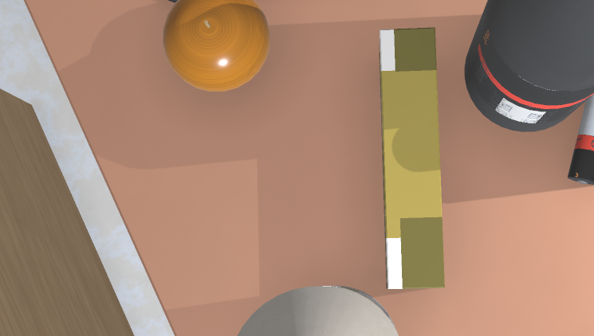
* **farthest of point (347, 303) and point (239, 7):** point (239, 7)
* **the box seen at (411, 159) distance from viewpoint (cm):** 65.2
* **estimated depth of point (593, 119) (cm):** 70.6
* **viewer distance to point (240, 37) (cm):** 68.7
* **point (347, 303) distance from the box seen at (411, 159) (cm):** 18.8
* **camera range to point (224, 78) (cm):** 69.8
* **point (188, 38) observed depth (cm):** 68.7
